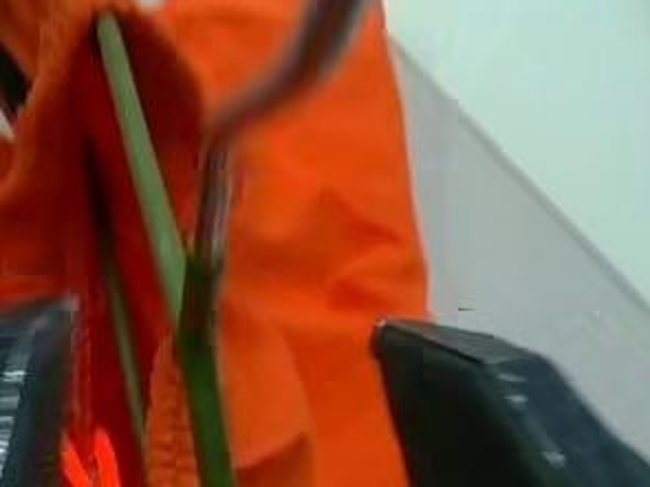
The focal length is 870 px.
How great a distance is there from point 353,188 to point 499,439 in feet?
0.826

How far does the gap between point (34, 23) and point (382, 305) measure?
155 mm

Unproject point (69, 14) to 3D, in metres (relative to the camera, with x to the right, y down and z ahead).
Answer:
(-0.049, -0.045, 0.164)

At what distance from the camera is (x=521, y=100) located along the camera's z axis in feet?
1.358

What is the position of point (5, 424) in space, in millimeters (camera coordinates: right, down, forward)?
(-25, 14, 65)

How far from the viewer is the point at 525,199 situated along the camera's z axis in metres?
0.369

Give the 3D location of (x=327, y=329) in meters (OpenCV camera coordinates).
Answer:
(0.000, 0.027, 0.282)

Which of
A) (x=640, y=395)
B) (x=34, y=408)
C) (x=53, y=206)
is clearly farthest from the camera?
(x=640, y=395)

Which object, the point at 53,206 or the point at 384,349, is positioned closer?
the point at 384,349

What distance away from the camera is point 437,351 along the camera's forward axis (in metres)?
0.088

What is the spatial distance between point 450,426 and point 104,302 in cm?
10.1

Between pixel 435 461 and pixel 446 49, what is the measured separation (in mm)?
361

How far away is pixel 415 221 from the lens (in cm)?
32.8

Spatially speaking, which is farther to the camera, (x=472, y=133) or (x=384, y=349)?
(x=472, y=133)

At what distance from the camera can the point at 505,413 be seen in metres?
0.075

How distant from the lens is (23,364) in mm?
72

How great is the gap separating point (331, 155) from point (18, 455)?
27.5cm

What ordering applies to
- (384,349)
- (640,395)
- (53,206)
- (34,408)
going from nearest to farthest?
(34,408) → (384,349) → (53,206) → (640,395)

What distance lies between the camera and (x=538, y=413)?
0.075 metres

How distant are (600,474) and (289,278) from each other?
0.734ft

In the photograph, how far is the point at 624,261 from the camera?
1.171ft

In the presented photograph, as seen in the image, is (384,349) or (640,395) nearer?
(384,349)

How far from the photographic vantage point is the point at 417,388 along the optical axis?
0.093 metres
